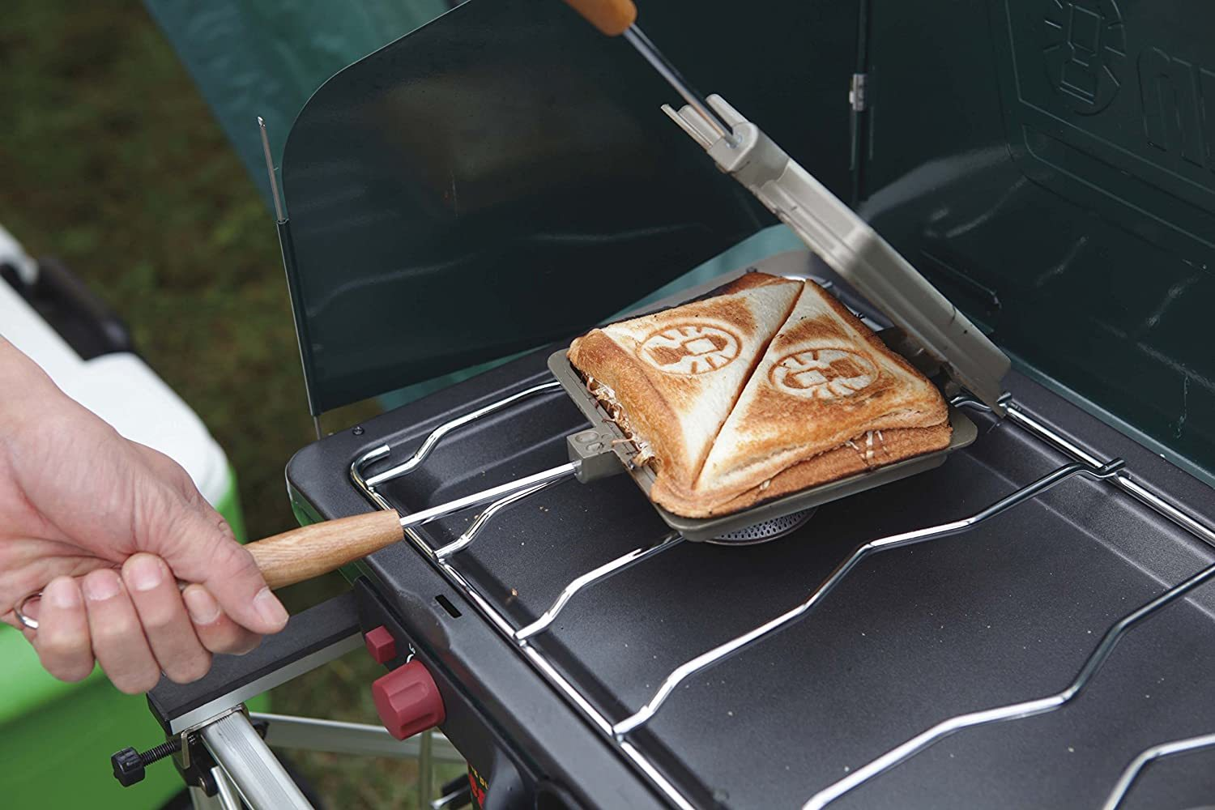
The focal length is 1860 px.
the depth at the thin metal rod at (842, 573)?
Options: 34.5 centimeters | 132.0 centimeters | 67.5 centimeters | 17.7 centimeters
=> 67.5 centimeters
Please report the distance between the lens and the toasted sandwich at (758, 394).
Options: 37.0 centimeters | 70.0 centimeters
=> 70.0 centimeters
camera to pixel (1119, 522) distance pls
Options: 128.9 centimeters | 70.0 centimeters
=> 70.0 centimeters
